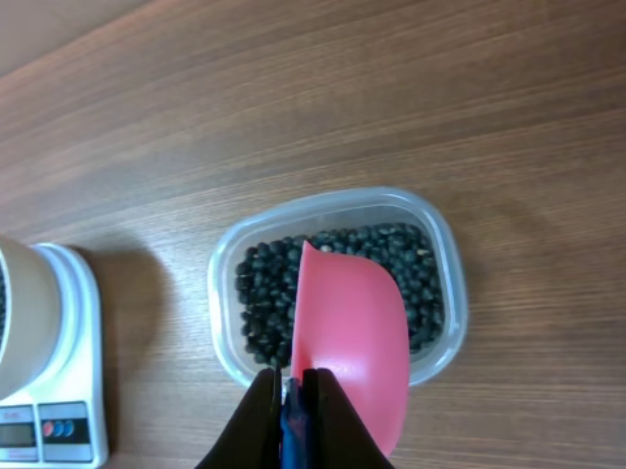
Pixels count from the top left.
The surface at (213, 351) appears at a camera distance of 36.2 cm.
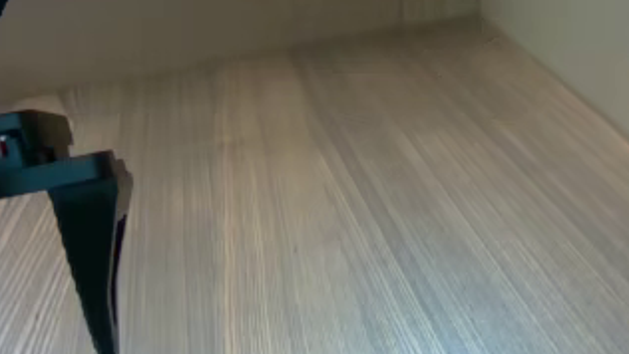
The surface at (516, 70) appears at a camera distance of 71.9 cm.
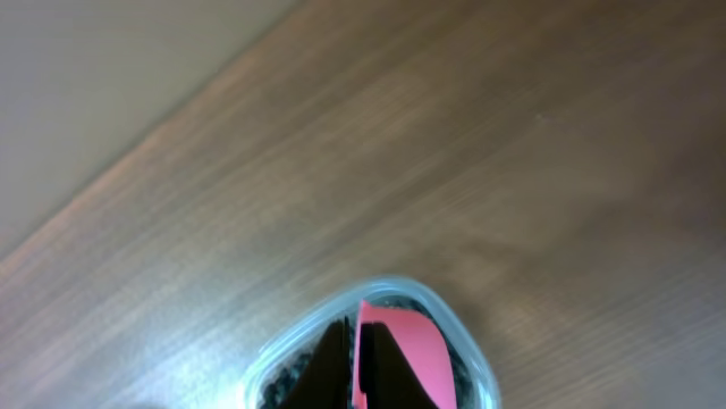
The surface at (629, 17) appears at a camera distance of 28.8 cm.
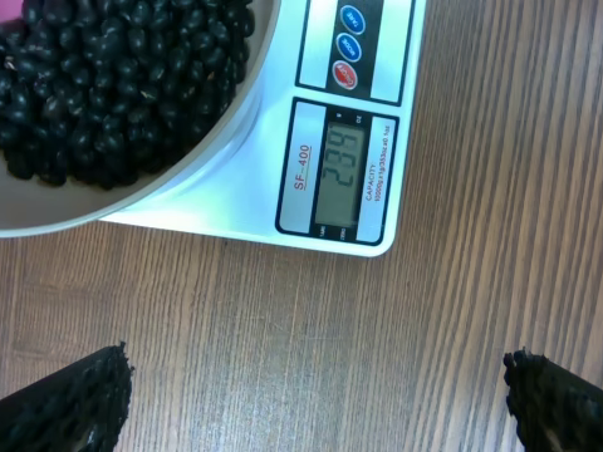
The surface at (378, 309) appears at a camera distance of 22.0 cm.
